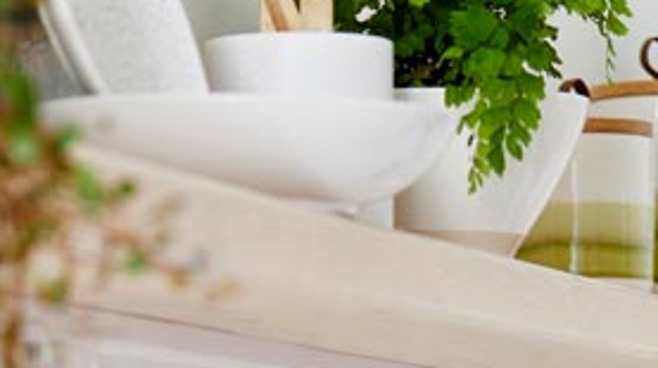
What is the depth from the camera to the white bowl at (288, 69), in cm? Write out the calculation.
Edges: (206, 60), (392, 67)
Actual span parallel to the image plane ≈ 9.5 cm
Span in the image = √((392 − 206)² + (67 − 60)²) = 186 px
Focal length ≈ 5310 px
Depth = focal length × actual span / span in the image = 5310 × 9.5 / 186 = 271.2 cm
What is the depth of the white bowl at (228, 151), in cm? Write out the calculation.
Edges: (54, 126), (453, 136)
Actual span parallel to the image plane ≈ 19.8 cm
Span in the image = √((453 − 54)² + (136 − 126)²) = 399 px
Depth = focal length × actual span / span in the image = 5310 × 19.8 / 399 = 263.5 cm
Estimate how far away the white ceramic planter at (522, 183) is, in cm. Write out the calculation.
Edges: (557, 91), (459, 246)
Actual span parallel to the image plane ≈ 10.3 cm
Span in the image = √((557 − 459)² + (246 − 91)²) = 183 px
Depth = focal length × actual span / span in the image = 5310 × 10.3 / 183 = 298.9 cm
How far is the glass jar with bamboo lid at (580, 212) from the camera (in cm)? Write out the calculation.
Edges: (594, 113), (594, 279)
Actual span parallel to the image plane ≈ 10.2 cm
Span in the image = 279 − 113 = 166 px
Depth = focal length × actual span / span in the image = 5310 × 10.2 / 166 = 326.3 cm
